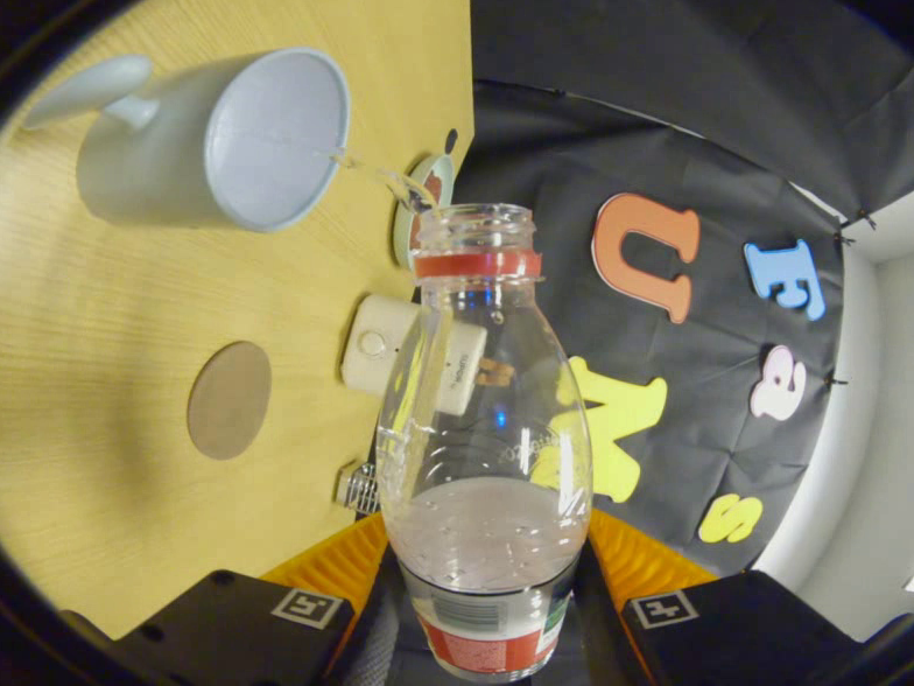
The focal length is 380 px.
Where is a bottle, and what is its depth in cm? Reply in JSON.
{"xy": [480, 443], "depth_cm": 9.3}
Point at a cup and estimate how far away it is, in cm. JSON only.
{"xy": [211, 142], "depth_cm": 7.0}
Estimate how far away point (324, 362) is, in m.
0.423
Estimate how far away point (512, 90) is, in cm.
79.1
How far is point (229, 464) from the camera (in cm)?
27.3
